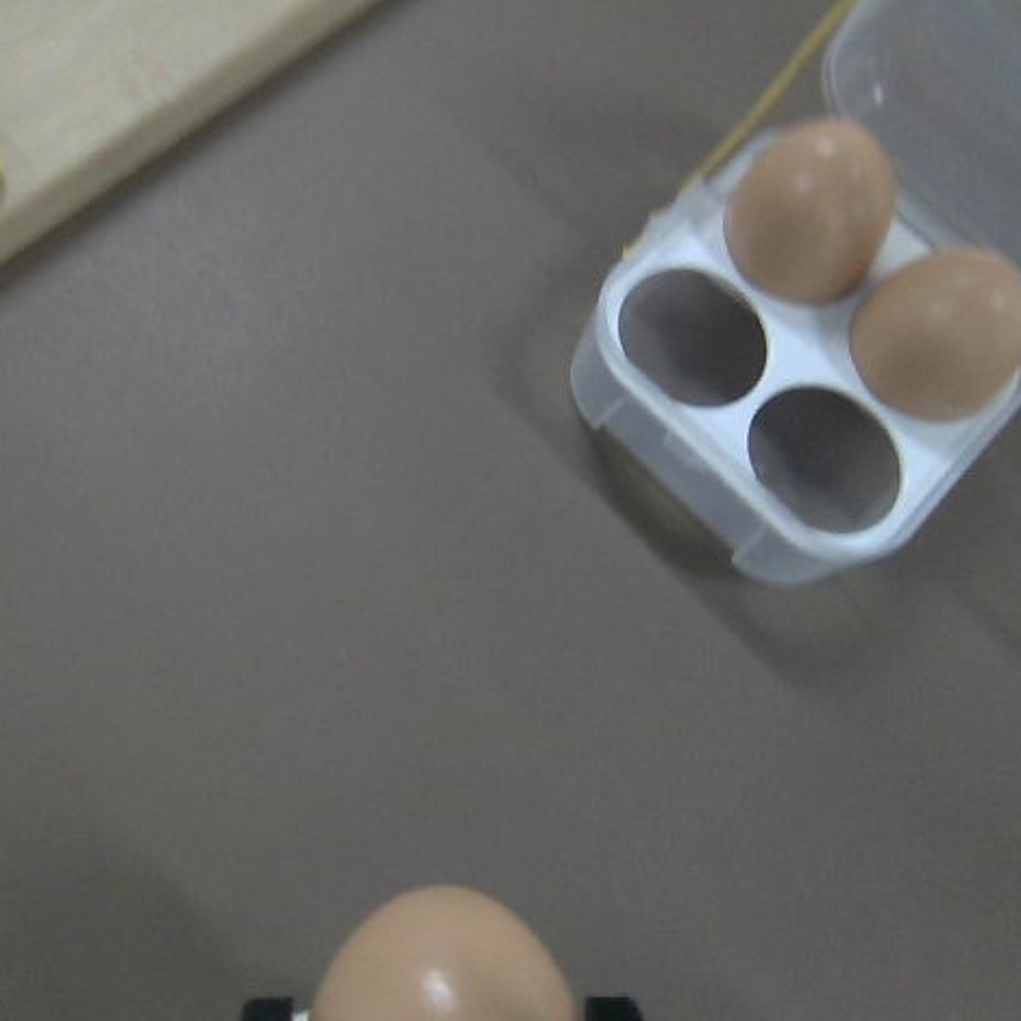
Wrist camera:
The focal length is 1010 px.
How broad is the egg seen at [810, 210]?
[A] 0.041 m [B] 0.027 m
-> A
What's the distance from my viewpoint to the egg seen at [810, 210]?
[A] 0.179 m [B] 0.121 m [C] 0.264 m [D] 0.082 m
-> C
